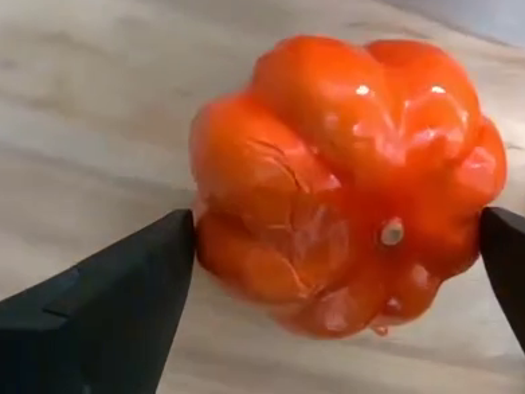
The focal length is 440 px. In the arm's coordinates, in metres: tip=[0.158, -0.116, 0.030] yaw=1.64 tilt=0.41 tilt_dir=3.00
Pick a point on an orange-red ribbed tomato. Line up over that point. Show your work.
Orange-red ribbed tomato: pixel (351, 166)
Where the gripper would land: (345, 227)
Error right in the picture ≈ -0.003 m
Error up in the picture ≈ 0.015 m
Picture right, in the arm's axes = (cos(yaw), sin(yaw)) = (cos(1.64), sin(1.64)) = (-0.069, 0.998)
Picture up, in the arm's axes = (-sin(yaw), cos(yaw)) = (-0.998, -0.069)
Move = error right · picture right + error up · picture up = -0.003 · (-0.069, 0.998) + 0.015 · (-0.998, -0.069) = (-0.015, -0.004) m
Target = tip + move = (0.158, -0.116) + (-0.015, -0.004) = (0.143, -0.120) m
Distance to move = √((-0.015)² + (-0.004)²) = 0.016 m
Already lined up (within 0.02 m)? 0.016 < 0.02, so yes
